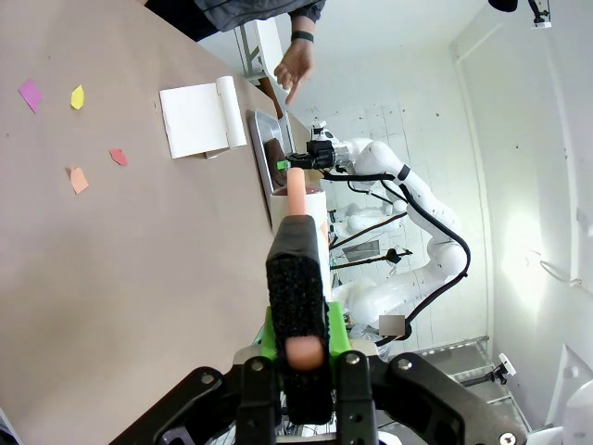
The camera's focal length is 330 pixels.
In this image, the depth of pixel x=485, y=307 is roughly 3.86 meters.
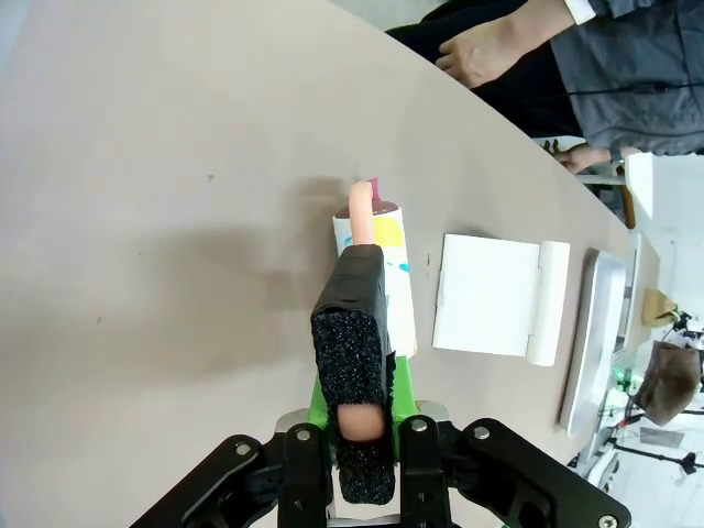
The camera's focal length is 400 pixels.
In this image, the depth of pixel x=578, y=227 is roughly 0.59 meters.
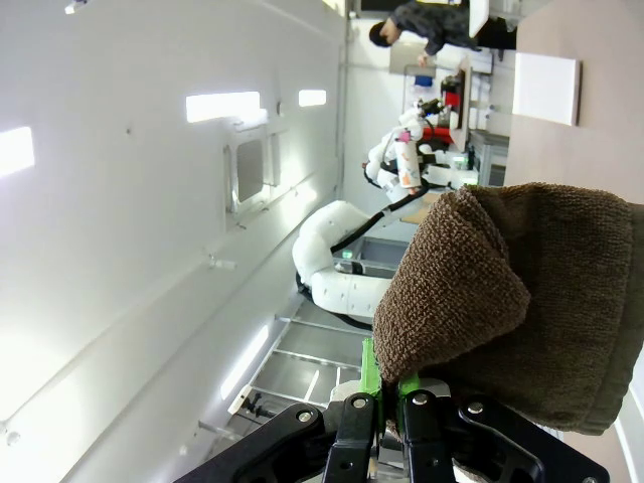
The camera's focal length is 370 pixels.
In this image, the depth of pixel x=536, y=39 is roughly 0.59 meters.
